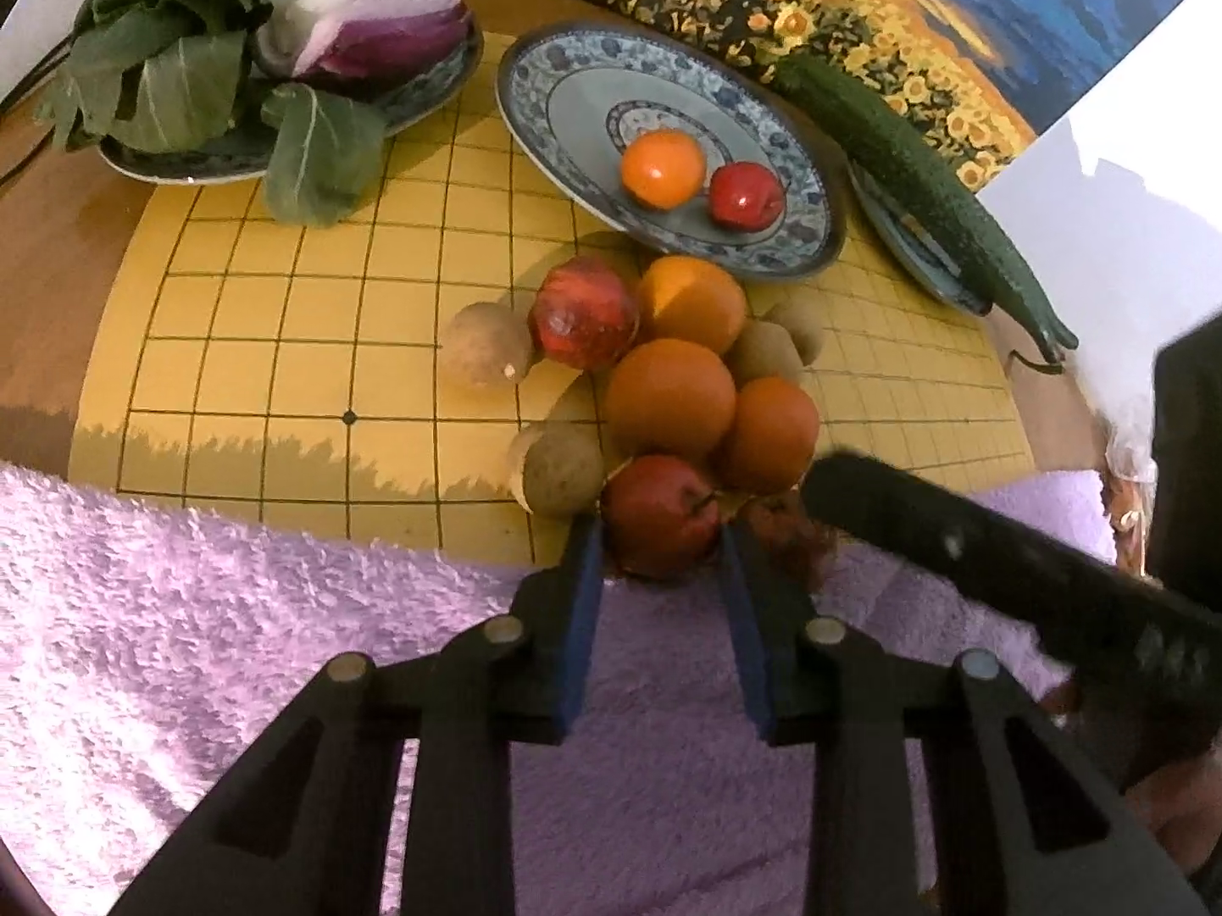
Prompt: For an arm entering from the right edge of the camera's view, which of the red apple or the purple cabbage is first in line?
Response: the red apple

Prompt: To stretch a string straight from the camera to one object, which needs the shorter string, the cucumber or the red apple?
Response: the red apple

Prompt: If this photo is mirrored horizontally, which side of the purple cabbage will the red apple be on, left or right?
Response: left

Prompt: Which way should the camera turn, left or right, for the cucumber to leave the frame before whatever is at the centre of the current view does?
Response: left

